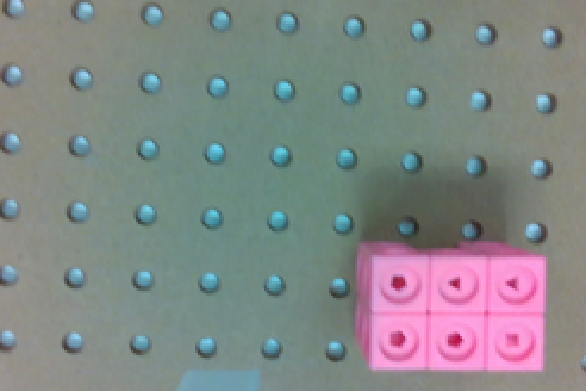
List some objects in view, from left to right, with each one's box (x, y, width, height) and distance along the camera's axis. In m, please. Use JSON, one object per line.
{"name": "pink toy block", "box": [357, 310, 69, 60], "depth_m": 0.247}
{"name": "pink toy block", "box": [357, 243, 72, 72], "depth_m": 0.247}
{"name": "pink toy block", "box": [429, 315, 57, 55], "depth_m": 0.253}
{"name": "pink toy block", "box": [429, 253, 59, 62], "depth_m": 0.248}
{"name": "pink toy block", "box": [486, 315, 60, 57], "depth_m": 0.250}

